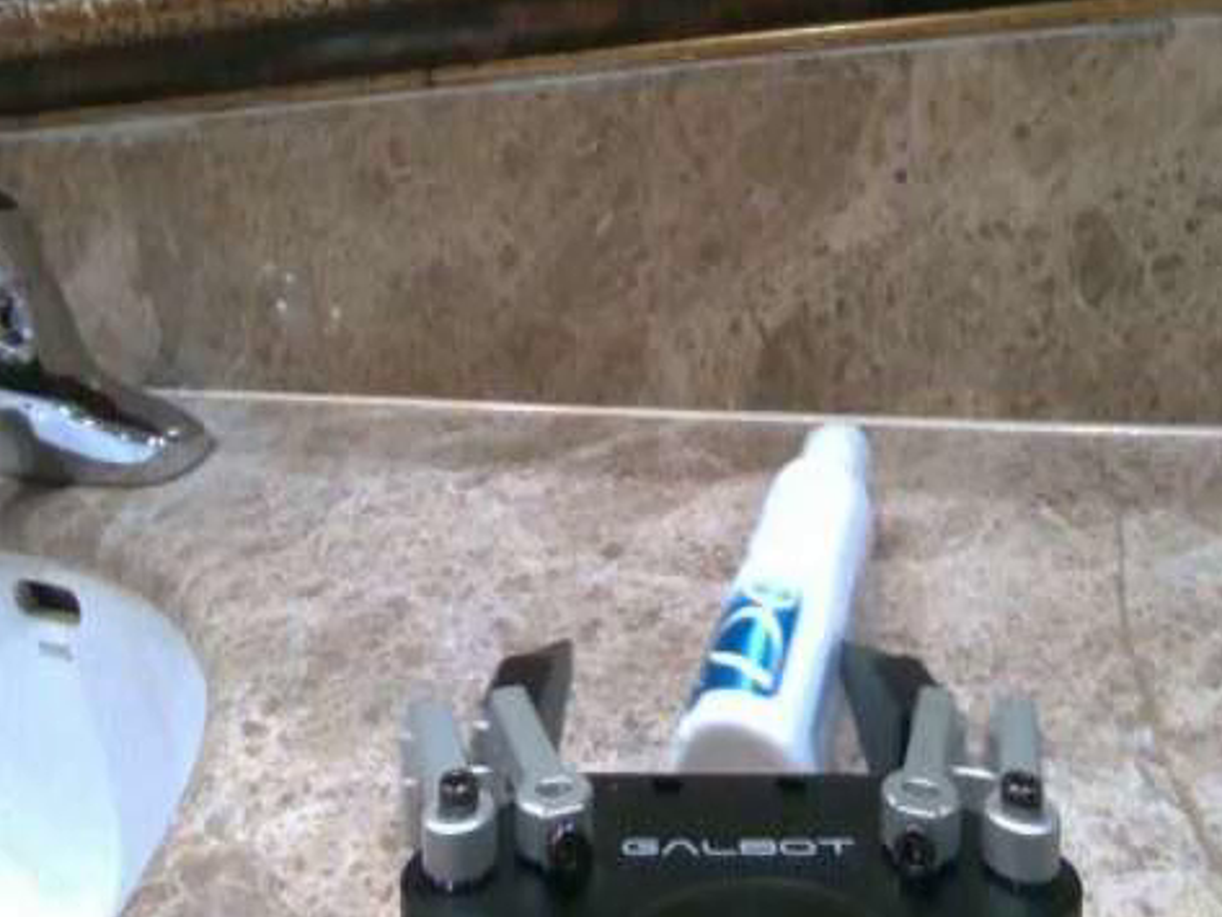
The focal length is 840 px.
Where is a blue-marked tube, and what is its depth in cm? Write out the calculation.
Location: (784, 605)
Edges: (728, 588), (852, 613)
Apparent span = sqrt((852 - 728)^2 + (613 - 588)^2) = 126 px
True span ≈ 3.6 cm
Distance = focal length * true span / apparent span = 840 * 3.6 / 126 = 24.0 cm
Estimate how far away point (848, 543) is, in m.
0.26
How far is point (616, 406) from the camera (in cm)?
42.0
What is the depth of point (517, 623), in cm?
30.1
